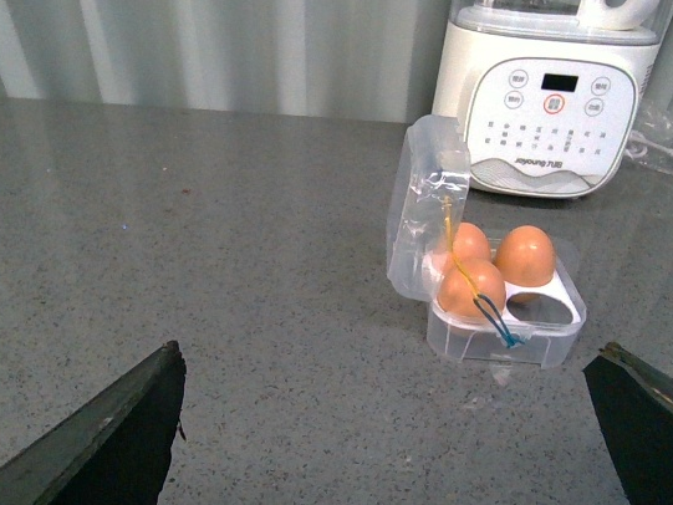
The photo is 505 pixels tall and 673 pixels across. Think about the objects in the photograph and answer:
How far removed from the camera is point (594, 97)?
45.8 cm

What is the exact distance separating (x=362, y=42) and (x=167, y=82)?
1.003 feet

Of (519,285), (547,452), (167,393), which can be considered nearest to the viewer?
(167,393)

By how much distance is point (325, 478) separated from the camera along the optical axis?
25.0 centimetres

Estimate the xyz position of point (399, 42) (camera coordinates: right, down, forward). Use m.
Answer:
(0.091, -0.301, 0.713)

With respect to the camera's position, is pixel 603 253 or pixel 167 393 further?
pixel 603 253

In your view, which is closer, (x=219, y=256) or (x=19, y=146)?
(x=219, y=256)

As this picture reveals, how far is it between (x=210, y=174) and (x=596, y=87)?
0.404m

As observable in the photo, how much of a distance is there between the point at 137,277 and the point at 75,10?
0.544 m

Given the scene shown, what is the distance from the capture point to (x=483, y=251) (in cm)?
33.8

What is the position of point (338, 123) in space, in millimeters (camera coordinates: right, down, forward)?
(4, -194, 753)

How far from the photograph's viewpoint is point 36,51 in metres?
0.756

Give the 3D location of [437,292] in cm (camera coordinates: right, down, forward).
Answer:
(6.5, 2.6, 31.7)

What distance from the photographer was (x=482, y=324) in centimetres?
30.5

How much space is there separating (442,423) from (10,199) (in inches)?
18.21

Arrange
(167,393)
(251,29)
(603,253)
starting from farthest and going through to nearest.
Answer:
(251,29)
(603,253)
(167,393)

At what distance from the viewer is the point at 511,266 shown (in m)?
0.344

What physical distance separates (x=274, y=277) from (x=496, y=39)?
0.301 metres

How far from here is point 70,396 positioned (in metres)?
0.288

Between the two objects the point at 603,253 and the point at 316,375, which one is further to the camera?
the point at 603,253

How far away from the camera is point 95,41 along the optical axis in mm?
740

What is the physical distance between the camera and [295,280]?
39.6 centimetres

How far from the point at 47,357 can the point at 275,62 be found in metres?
0.560
